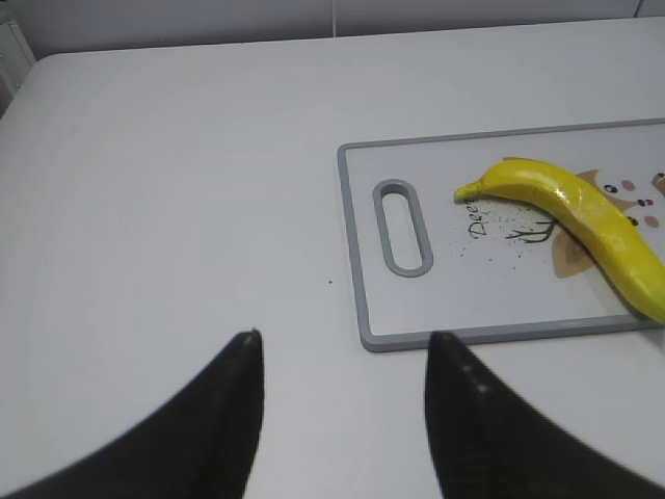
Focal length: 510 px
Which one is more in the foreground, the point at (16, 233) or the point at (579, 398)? the point at (579, 398)
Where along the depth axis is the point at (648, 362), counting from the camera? 14.2 in
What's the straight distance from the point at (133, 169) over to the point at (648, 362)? 18.9 in
